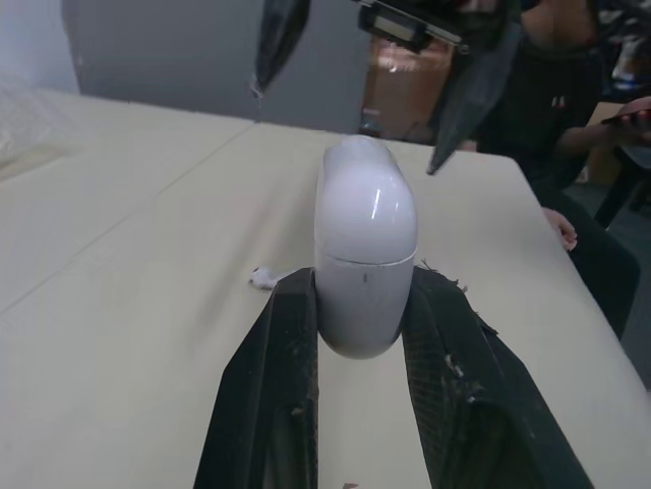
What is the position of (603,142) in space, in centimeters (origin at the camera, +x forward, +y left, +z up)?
(92.4, -64.8, 24.0)

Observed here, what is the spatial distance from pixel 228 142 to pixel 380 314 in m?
0.490

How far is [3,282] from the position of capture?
0.862 ft

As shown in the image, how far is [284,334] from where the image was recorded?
0.067 meters

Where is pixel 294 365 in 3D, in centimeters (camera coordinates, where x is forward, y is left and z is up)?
(6.3, 0.5, -1.9)

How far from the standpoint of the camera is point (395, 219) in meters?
0.073

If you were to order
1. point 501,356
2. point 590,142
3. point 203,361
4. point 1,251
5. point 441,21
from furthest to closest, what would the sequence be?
point 590,142 → point 1,251 → point 203,361 → point 441,21 → point 501,356

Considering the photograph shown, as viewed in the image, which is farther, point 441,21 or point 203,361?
point 203,361

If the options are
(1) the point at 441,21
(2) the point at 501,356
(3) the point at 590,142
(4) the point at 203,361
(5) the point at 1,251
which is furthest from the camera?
(3) the point at 590,142

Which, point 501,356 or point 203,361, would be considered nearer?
point 501,356

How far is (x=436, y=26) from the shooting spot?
0.540 ft

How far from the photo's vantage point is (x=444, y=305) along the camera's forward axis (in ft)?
0.236

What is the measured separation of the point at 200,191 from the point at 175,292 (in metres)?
0.159

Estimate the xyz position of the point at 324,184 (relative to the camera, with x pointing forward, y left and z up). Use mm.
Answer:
(80, 0, 12)

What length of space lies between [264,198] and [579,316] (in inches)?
11.27

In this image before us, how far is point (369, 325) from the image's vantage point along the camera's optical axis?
0.078m

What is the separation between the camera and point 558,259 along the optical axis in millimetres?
352

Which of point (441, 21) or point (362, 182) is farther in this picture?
point (441, 21)

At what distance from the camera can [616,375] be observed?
0.245m

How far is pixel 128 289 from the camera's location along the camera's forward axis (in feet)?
0.875

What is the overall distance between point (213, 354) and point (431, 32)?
19.6 centimetres

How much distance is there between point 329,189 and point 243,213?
300 mm

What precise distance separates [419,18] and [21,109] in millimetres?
439
